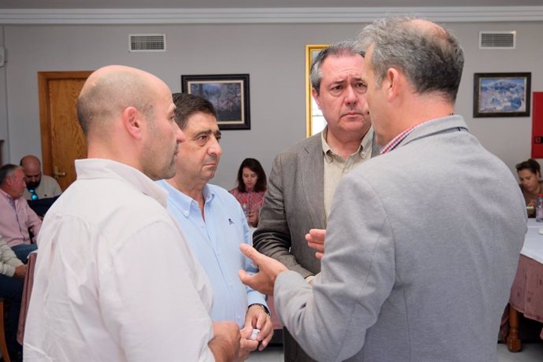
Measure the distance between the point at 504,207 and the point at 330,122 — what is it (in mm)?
821

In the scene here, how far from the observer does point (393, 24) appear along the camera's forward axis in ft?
3.41

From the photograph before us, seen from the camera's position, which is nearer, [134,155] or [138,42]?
[134,155]

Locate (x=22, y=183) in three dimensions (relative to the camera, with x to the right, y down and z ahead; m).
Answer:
(-2.45, 0.03, 4.77)

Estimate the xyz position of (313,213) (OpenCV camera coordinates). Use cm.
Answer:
(14, 11, 166)

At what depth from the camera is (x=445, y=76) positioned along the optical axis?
3.29 ft

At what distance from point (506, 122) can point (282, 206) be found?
246 inches

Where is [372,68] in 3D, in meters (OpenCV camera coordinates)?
(0.22, -0.25, 1.06)

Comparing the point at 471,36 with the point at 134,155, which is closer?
the point at 134,155

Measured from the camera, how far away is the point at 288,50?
685 cm

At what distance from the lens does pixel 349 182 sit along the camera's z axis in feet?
3.10

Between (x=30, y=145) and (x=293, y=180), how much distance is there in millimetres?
6075

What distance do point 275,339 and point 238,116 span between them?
375 centimetres

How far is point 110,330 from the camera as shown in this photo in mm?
944

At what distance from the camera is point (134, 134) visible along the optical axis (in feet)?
3.63

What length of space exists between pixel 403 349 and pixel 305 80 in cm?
611

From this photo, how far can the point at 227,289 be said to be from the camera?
5.33 feet

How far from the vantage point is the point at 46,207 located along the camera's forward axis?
555 cm

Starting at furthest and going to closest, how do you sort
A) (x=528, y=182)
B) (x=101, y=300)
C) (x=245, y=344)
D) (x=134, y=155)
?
(x=528, y=182) > (x=245, y=344) > (x=134, y=155) > (x=101, y=300)

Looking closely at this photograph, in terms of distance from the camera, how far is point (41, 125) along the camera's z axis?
6.71m

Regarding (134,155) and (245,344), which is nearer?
(134,155)

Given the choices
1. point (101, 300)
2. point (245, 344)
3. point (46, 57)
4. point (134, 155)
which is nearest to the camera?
point (101, 300)

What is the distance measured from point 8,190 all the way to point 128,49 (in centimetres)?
284
